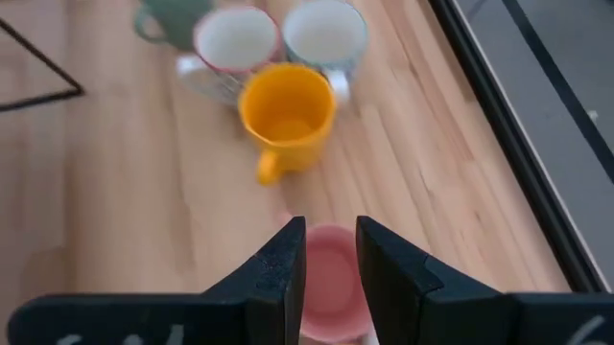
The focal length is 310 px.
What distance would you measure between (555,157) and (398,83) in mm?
1334

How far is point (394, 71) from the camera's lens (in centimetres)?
42.8

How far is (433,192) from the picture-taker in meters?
0.37

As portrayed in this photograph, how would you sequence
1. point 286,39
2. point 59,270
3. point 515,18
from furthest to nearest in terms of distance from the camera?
point 515,18
point 59,270
point 286,39

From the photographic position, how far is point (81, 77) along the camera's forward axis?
1.378ft

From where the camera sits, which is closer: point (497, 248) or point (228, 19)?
point (228, 19)

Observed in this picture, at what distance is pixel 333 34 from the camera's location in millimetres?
313

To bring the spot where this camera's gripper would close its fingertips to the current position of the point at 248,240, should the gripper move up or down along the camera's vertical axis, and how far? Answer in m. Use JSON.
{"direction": "down", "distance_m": 0.056}

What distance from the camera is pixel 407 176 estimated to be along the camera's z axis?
1.236ft

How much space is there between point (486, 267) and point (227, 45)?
0.37 meters

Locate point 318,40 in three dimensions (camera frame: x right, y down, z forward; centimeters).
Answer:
(1.1, -13.4, 31.1)

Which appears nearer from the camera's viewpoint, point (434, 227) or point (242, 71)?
point (242, 71)

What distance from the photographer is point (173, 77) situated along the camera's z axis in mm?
421

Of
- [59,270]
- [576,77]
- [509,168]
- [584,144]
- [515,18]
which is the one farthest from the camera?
[515,18]

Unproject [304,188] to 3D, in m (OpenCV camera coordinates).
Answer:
(-0.004, 0.017, 0.370)

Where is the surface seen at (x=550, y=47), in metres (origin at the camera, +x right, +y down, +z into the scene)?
(1.210, -0.632, 1.531)

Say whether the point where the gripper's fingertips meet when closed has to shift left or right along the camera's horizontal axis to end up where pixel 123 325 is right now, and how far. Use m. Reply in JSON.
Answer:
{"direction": "left", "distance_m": 0.031}

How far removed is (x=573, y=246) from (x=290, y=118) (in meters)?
0.35

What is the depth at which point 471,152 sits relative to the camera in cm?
38.9

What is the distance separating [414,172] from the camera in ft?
1.24

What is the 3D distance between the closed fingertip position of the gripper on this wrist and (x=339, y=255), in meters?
0.18

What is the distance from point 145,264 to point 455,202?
362 mm

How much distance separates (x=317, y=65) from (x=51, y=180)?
345 millimetres

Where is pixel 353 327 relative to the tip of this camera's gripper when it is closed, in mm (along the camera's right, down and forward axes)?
(25, 102, 133)

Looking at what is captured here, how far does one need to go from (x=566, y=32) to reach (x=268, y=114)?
76.50 inches

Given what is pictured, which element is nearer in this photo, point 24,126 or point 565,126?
point 24,126

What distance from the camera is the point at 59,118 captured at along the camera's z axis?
0.40 m
